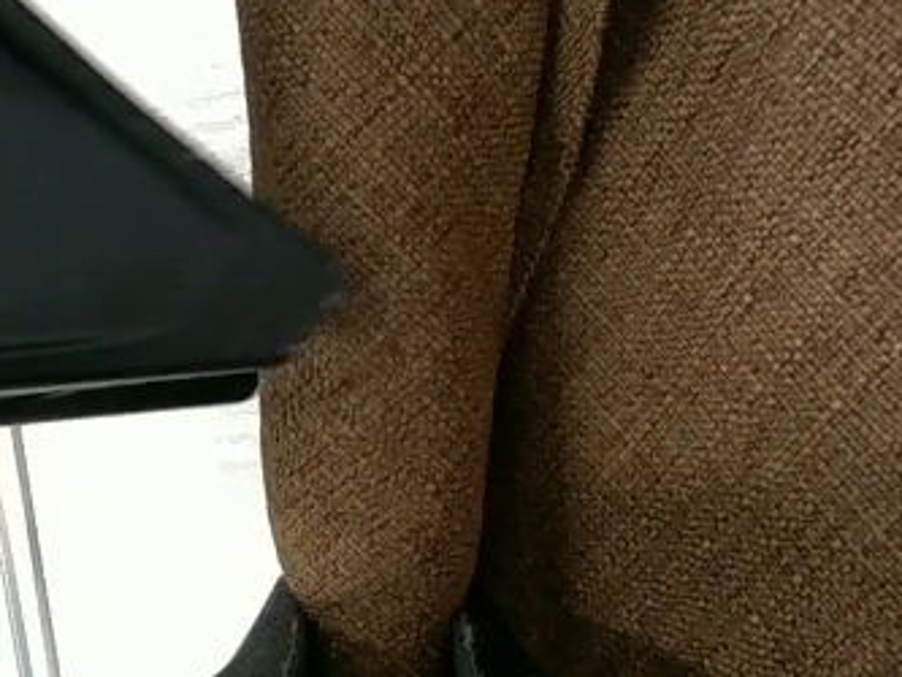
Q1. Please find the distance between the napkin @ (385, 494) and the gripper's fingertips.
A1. 32 mm

